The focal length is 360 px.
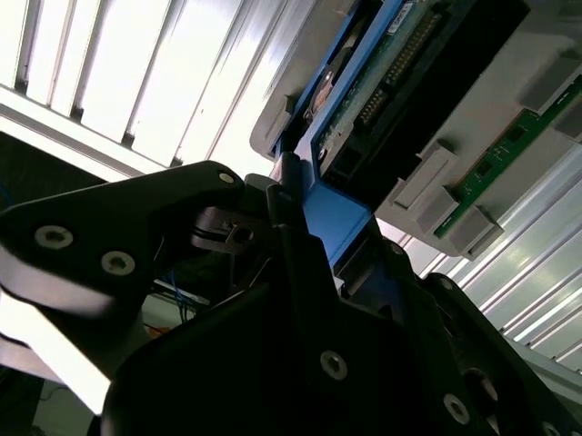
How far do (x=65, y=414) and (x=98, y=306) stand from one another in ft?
6.804

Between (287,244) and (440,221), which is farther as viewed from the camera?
(440,221)

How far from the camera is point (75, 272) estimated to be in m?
0.062

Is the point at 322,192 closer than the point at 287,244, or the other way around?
the point at 287,244

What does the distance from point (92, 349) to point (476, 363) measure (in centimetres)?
9.2

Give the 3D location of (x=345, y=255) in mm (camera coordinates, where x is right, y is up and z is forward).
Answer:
(21, -15, 136)

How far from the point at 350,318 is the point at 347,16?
0.637 ft

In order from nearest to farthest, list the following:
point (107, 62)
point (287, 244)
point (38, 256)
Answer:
point (38, 256), point (287, 244), point (107, 62)

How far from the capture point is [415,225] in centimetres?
29.5

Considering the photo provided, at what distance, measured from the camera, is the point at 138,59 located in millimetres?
245

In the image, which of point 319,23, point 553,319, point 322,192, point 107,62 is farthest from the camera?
point 553,319

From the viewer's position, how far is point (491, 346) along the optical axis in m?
0.097

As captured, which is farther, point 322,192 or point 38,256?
point 322,192

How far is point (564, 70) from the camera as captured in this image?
22.3 cm

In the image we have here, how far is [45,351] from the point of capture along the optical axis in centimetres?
6.7

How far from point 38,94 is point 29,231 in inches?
9.96

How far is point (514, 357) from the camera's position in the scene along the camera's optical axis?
0.096 meters

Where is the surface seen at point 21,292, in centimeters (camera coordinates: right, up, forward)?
(-4.8, -1.4, 6.4)

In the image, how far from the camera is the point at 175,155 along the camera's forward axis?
28.1 centimetres

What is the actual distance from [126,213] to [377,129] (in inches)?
2.99

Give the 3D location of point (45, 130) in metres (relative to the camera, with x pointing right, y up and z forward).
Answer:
(-0.187, 0.066, 0.272)

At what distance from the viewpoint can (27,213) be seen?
0.068m

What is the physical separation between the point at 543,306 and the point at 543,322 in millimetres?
23
